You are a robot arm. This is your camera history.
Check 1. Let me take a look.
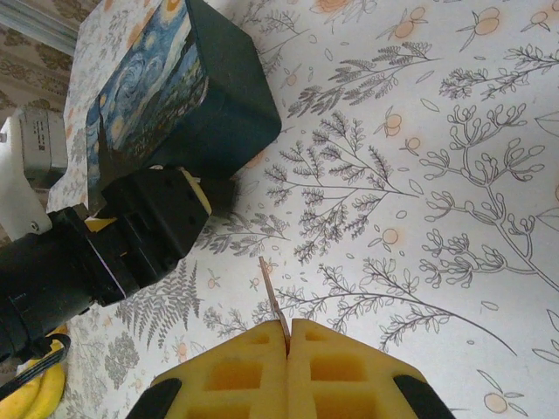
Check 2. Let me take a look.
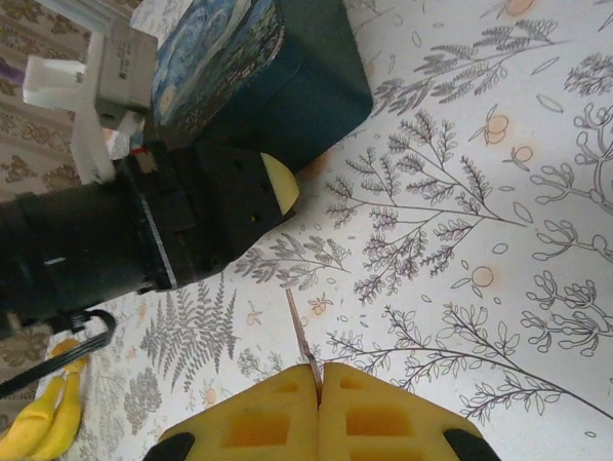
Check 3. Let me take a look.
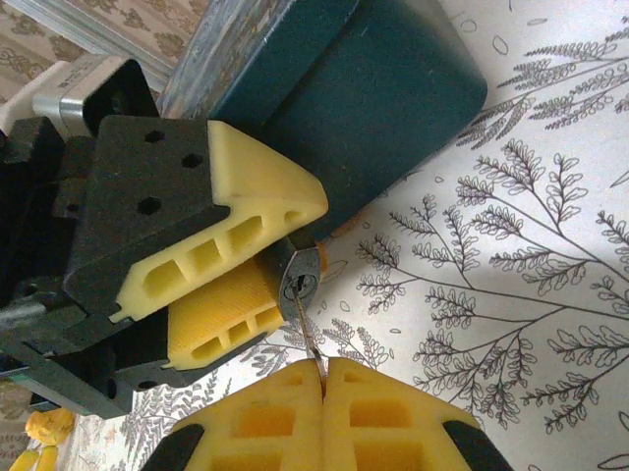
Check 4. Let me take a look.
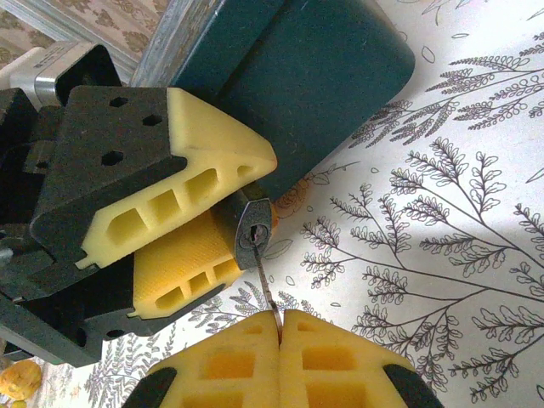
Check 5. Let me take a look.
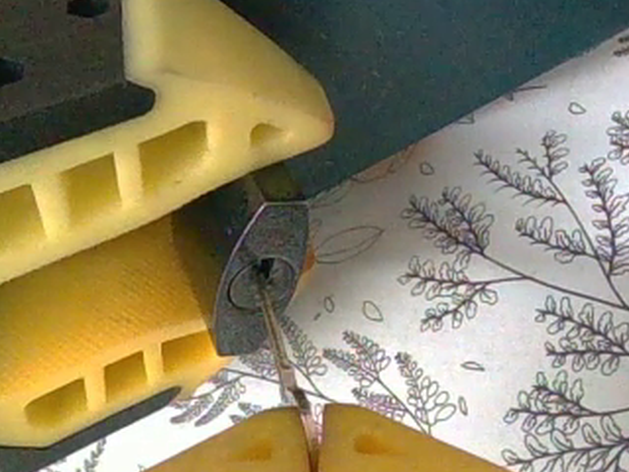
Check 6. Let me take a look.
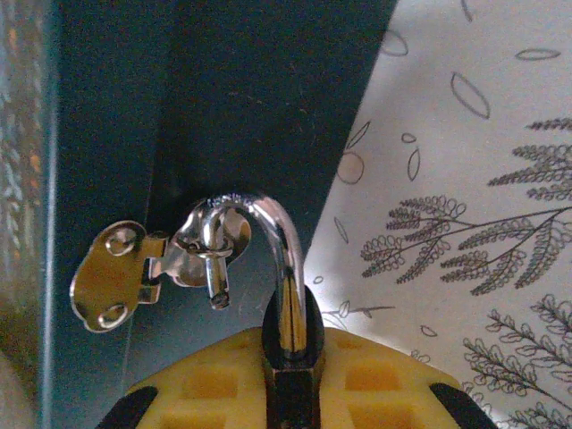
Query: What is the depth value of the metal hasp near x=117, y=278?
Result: The depth is 66 mm.
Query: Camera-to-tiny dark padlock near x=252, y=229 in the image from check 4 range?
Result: That's 112 mm.
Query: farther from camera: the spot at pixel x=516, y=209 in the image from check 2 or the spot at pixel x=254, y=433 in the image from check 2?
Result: It would be the spot at pixel x=516, y=209 in the image from check 2.
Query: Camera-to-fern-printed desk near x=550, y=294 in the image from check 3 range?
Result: I'd estimate 105 mm.
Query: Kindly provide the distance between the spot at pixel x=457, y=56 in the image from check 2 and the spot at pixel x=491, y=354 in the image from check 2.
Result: About 146 mm.
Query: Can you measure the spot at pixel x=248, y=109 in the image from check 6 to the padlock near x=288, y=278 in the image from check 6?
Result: roughly 36 mm
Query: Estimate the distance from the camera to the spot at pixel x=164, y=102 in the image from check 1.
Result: 238 mm, roughly.
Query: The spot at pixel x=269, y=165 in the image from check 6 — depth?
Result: Around 85 mm.
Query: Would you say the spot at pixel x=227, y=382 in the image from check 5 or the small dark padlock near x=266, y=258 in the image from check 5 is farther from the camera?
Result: The spot at pixel x=227, y=382 in the image from check 5, by depth.
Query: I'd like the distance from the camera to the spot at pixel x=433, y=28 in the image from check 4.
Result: Roughly 154 mm.
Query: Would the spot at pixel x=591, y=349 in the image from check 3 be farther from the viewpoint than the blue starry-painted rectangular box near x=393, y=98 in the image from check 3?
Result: no
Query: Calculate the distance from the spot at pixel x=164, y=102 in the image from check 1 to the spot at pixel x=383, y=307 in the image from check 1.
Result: The distance is about 196 mm.
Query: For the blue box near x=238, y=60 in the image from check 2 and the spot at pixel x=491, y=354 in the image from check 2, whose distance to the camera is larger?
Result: It would be the blue box near x=238, y=60 in the image from check 2.
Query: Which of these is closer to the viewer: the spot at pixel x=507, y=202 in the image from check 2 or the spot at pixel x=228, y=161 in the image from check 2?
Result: The spot at pixel x=507, y=202 in the image from check 2, I think.
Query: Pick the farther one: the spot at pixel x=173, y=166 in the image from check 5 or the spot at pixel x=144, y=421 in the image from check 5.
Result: My answer is the spot at pixel x=144, y=421 in the image from check 5.
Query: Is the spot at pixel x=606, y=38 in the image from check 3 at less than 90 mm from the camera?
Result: no
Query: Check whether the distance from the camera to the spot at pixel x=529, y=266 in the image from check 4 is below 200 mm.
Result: yes
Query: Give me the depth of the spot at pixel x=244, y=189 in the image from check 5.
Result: Looks like 111 mm.
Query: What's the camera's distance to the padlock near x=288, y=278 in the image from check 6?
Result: About 73 mm from the camera.
